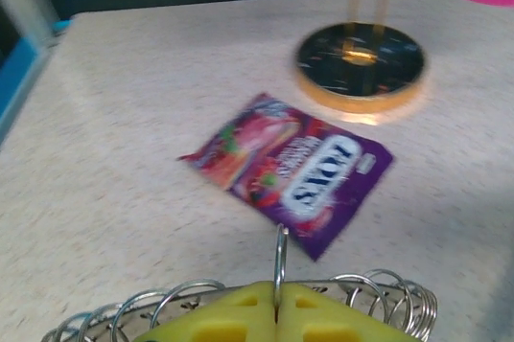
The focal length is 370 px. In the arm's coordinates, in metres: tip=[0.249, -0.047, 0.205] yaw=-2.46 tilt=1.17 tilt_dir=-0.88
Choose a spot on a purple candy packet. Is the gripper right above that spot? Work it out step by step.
Purple candy packet: pixel (303, 170)
Going straight down, the gripper lands: below the image
Error right in the image ≈ 0.016 m
Error up in the image ≈ 0.179 m
Image right, in the arm's axes = (cos(yaw), sin(yaw)) = (cos(-2.46), sin(-2.46)) = (-0.777, -0.630)
Image up, in the arm's axes = (-sin(yaw), cos(yaw)) = (0.630, -0.777)
Move = error right · image right + error up · image up = 0.016 · (-0.777, -0.630) + 0.179 · (0.630, -0.777) = (0.100, -0.149) m
Target = tip + move = (0.249, -0.047) + (0.100, -0.149) = (0.349, -0.196) m
Distance to move = √(0.100² + (-0.149)²) = 0.179 m
Lined up (within 0.02 m)? 0.179 ≥ 0.02, so no
